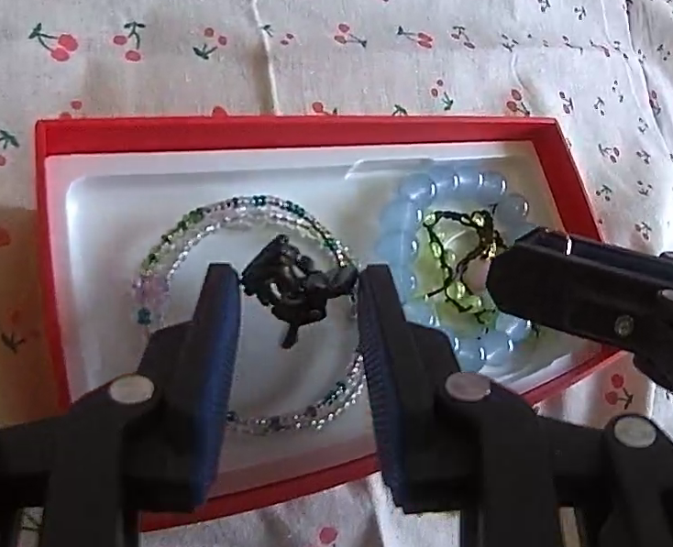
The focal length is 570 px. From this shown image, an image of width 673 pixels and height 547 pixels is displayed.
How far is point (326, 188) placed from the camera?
0.16m

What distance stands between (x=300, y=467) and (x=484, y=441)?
6.8cm

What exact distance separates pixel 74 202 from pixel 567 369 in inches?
6.17

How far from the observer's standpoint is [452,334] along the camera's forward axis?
165 mm

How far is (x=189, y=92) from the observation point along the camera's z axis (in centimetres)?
18.7

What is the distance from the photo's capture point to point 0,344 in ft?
0.45

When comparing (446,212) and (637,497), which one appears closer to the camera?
(637,497)

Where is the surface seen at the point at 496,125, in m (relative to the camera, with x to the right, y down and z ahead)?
(0.055, -0.048, 0.180)

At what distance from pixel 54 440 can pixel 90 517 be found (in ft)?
0.07

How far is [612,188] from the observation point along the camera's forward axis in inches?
11.10

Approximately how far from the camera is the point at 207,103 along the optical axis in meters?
0.19

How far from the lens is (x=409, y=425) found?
0.08 meters

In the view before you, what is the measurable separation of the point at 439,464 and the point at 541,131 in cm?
15.8

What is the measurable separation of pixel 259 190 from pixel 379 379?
0.242ft

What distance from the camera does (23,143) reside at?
154mm

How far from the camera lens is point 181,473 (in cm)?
7.4

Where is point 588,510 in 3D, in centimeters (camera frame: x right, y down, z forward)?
(3.7, 3.7, 7.3)

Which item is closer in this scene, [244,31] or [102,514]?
[102,514]

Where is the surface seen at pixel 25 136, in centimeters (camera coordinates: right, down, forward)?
(-9.8, -3.9, 15.5)

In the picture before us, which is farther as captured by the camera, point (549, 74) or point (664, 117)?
point (664, 117)

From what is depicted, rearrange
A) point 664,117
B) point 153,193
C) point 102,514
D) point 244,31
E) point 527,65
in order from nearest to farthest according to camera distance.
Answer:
1. point 102,514
2. point 153,193
3. point 244,31
4. point 527,65
5. point 664,117

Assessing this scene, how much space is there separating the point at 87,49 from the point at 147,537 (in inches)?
6.39

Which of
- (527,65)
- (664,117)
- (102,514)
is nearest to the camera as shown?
(102,514)
